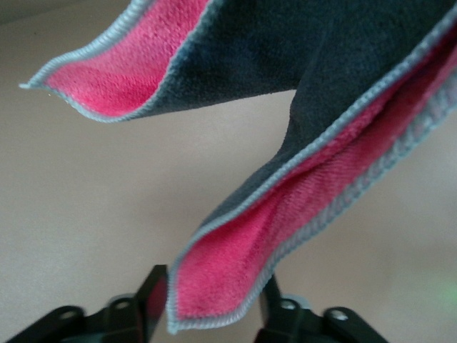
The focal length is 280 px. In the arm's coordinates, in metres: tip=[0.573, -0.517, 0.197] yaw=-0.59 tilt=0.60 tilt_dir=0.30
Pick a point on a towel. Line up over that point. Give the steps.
Towel: at (222, 286)
Where the gripper would land: (213, 279)
Gap right in the image ≈ 0.004 m
Gap up in the image ≈ -0.004 m
Image right, in the arm's axes = (cos(yaw), sin(yaw)) = (cos(-0.59), sin(-0.59)) = (0.831, -0.556)
Image up, in the arm's axes = (-sin(yaw), cos(yaw)) = (0.556, 0.831)
Move = gap right * image right + gap up * image up = 0.004 * (0.831, -0.556) + (-0.004) * (0.556, 0.831) = (0.001, -0.006) m
Goal = tip + move = (0.573, -0.517) + (0.001, -0.006) = (0.574, -0.523) m
Distance to move = sqrt(0.001^2 + (-0.006)^2) = 0.006 m
Already lined up (within 0.02 m)? 0.006 < 0.02, so yes
